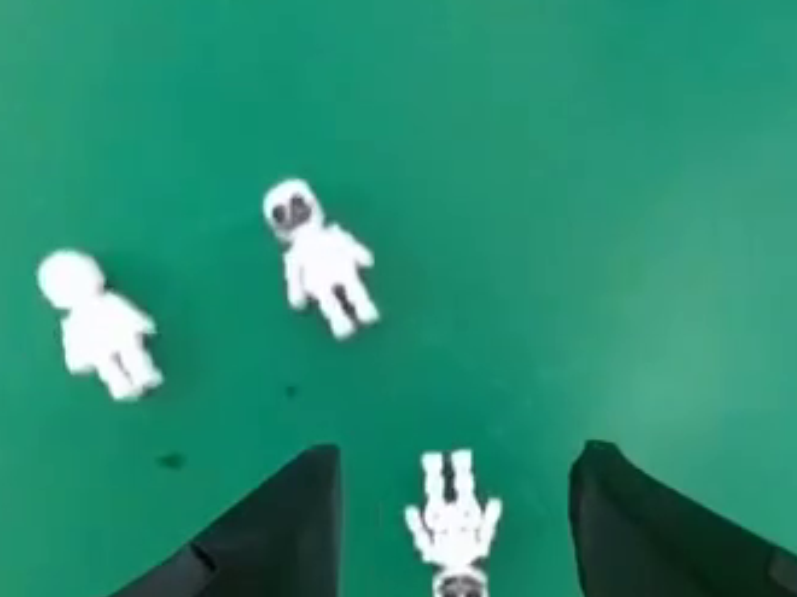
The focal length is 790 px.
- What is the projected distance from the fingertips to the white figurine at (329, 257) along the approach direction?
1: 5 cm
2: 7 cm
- 2: 7 cm
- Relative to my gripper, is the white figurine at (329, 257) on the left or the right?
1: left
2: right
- 1: left
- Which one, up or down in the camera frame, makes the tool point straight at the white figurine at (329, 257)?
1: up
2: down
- 1: up
